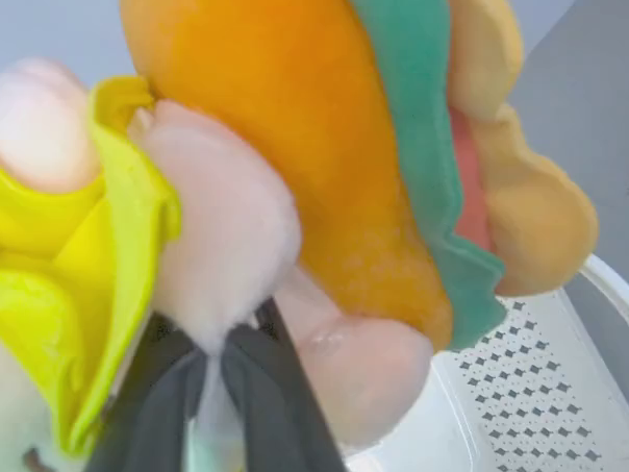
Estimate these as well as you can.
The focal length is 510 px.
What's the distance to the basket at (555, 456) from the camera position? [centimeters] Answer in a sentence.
The range from the camera to the basket at (555, 456) is 33.2 cm.
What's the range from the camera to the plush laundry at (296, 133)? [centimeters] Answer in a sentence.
The plush laundry at (296, 133) has a depth from the camera of 9.5 cm.
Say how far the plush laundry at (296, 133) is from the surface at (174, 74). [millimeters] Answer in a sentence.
A string stretched from the plush laundry at (296, 133) to the surface at (174, 74) would measure 25 mm.
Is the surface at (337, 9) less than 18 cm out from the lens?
yep
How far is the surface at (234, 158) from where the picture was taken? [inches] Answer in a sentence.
The camera sees the surface at (234, 158) at a depth of 3.5 in.
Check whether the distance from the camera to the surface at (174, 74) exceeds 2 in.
yep
